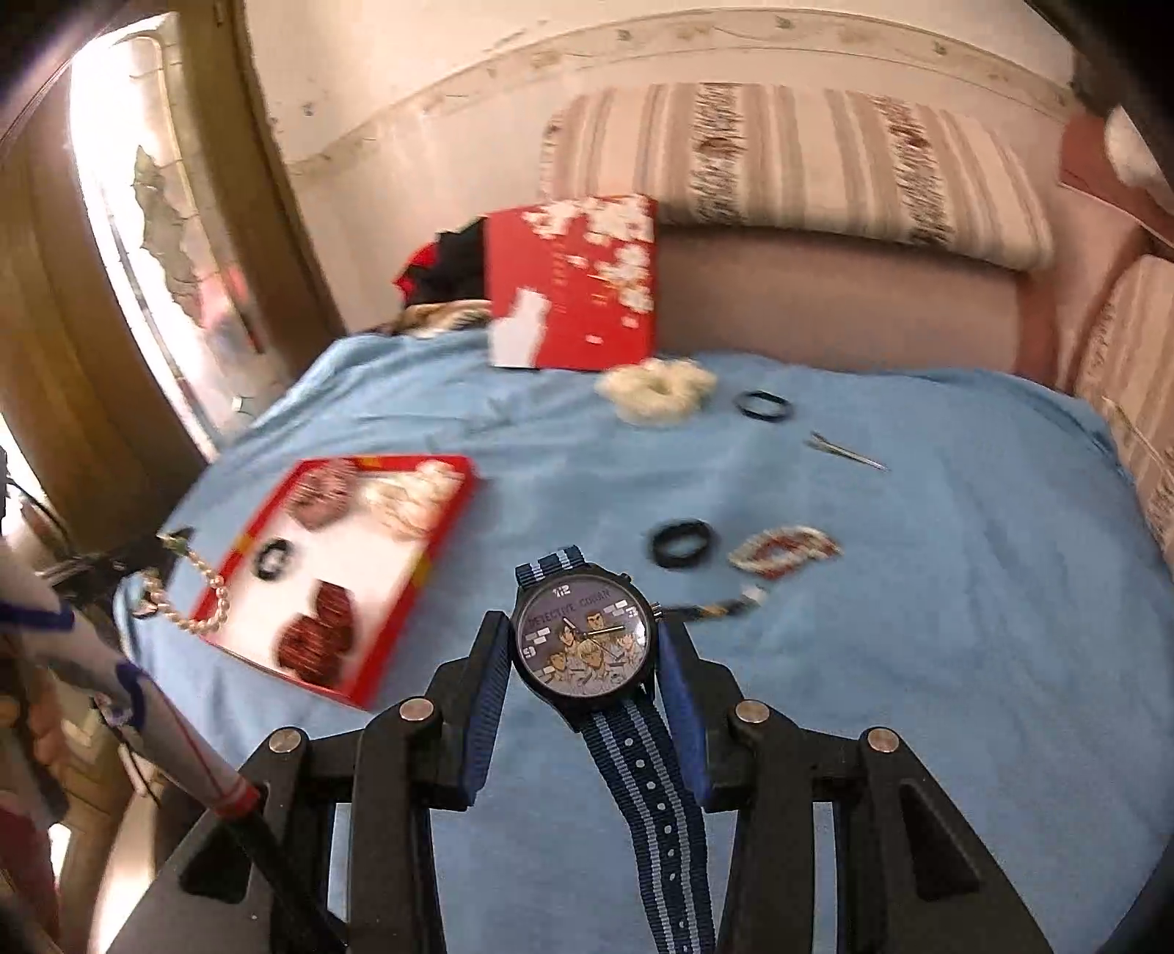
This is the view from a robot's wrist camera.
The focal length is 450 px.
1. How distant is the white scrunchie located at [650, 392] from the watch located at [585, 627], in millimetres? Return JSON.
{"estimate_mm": 388}
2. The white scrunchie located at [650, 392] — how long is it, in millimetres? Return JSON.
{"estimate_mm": 124}
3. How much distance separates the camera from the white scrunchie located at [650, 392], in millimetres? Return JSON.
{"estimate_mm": 461}
